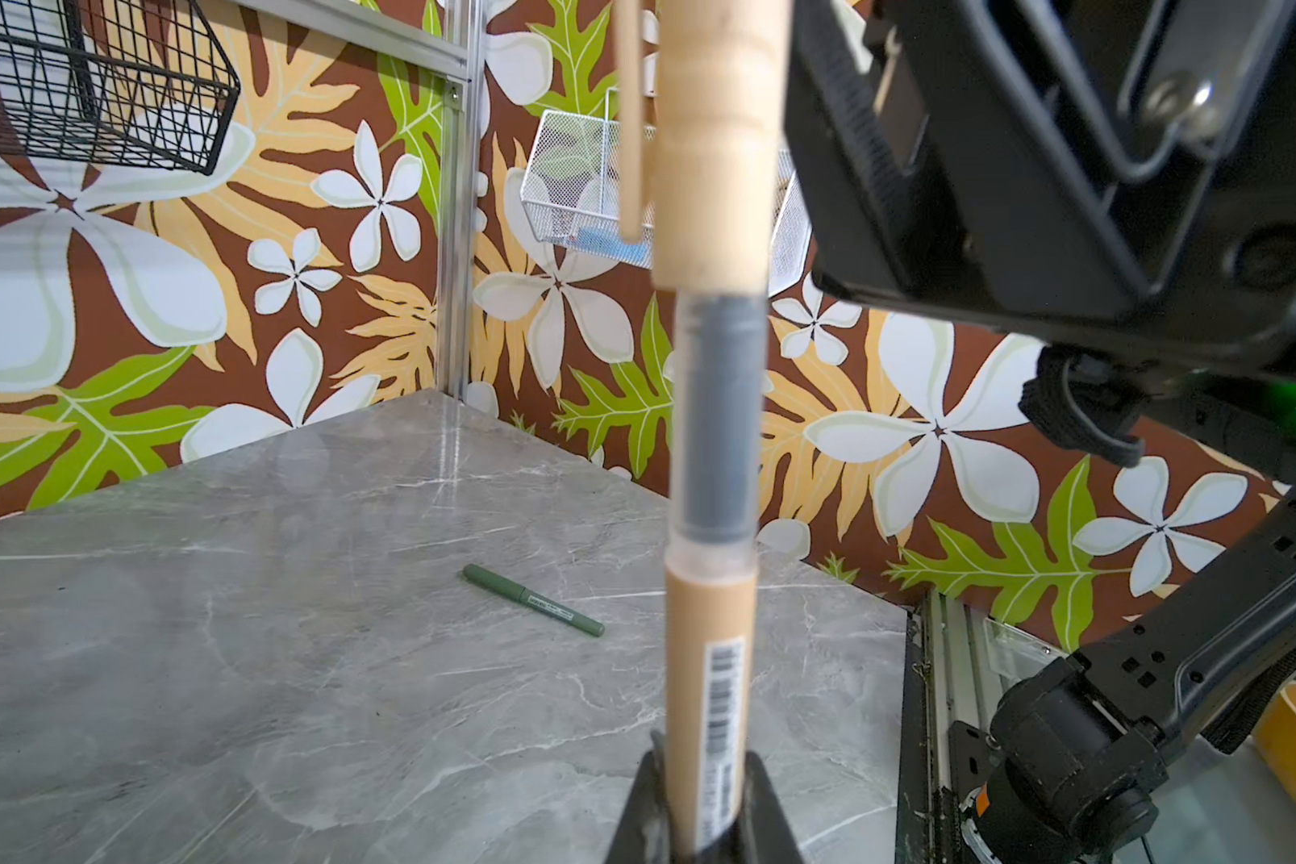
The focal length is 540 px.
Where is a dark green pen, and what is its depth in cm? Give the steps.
Position in the image: (477, 576)
Edge pixels: (463, 569), (604, 630)
Apparent size = √((604 - 463)² + (630 - 569)²) = 154 px
Physical size ≈ 14.0 cm
Depth = focal length × physical size / apparent size = 540 × 14.0 / 154 = 49.1 cm
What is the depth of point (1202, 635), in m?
0.314
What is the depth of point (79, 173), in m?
0.399
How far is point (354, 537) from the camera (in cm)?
50.1
